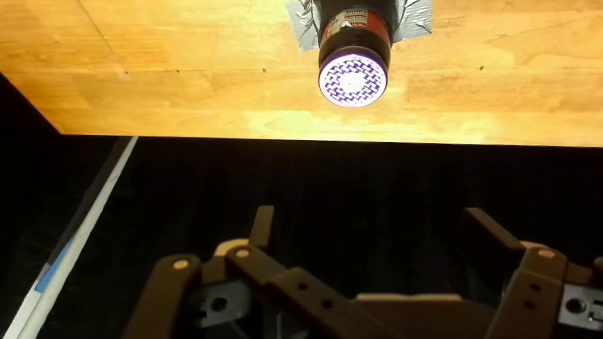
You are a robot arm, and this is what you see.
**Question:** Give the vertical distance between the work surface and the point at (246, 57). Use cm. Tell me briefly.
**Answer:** It's 0.0 cm up.

